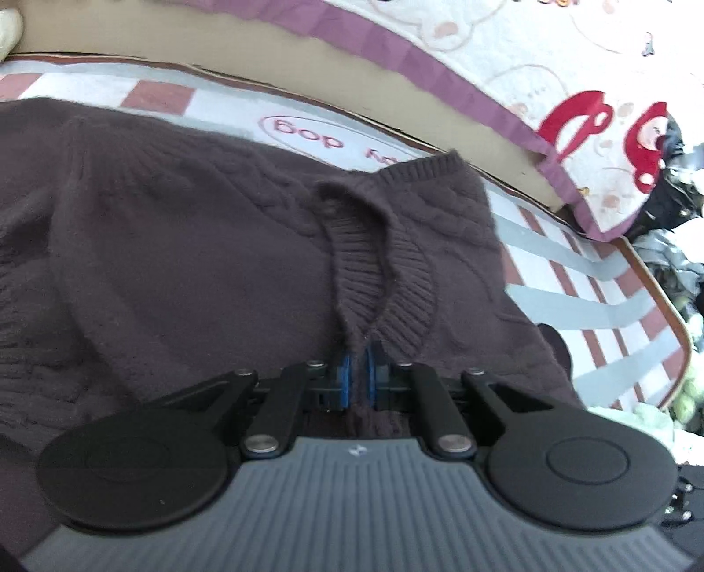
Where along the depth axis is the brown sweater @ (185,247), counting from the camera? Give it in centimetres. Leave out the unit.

16.5

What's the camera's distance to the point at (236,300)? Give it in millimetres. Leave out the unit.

165

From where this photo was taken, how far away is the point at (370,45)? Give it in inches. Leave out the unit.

12.4

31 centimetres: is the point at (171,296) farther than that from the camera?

No.

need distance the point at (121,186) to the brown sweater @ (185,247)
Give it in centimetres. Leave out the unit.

6.2

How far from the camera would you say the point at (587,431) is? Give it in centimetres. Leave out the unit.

5.8

